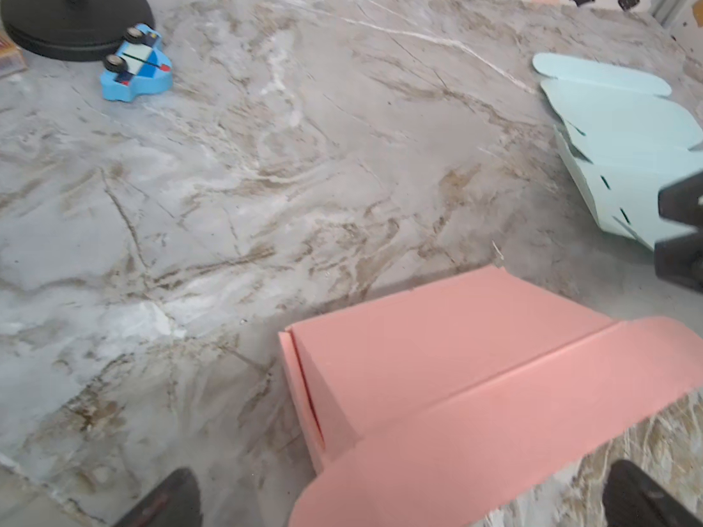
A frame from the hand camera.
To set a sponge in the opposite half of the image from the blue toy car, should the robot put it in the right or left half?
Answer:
right
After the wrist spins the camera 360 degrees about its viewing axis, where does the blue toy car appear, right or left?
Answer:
left
